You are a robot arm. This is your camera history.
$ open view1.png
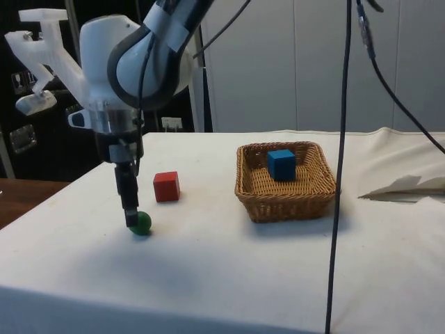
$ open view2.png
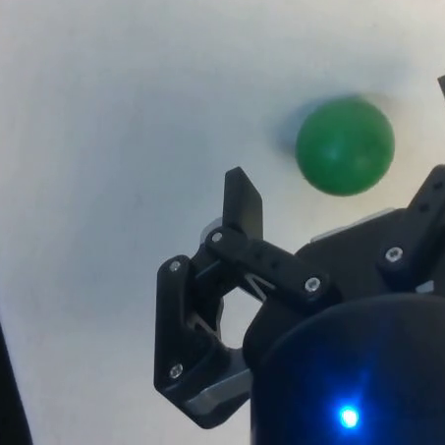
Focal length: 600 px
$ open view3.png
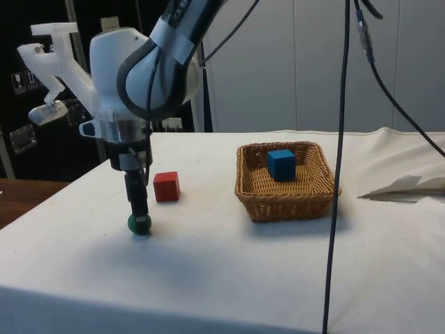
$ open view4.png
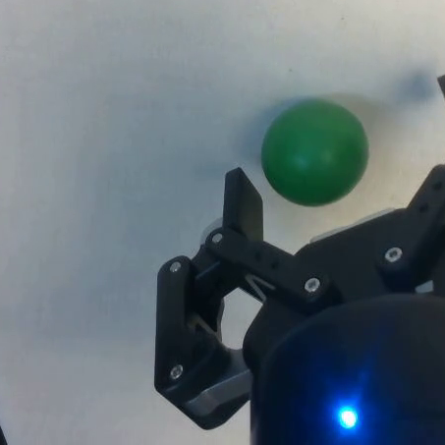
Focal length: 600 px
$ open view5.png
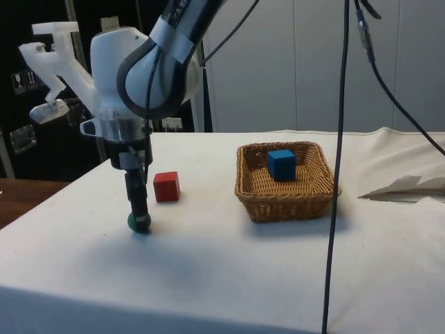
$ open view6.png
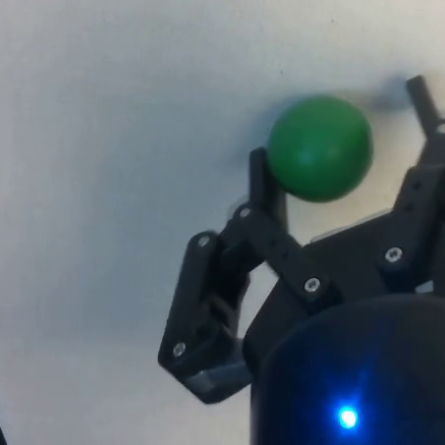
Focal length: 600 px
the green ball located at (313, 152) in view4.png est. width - 4.3 centimeters
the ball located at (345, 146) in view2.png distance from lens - 24.7 centimeters
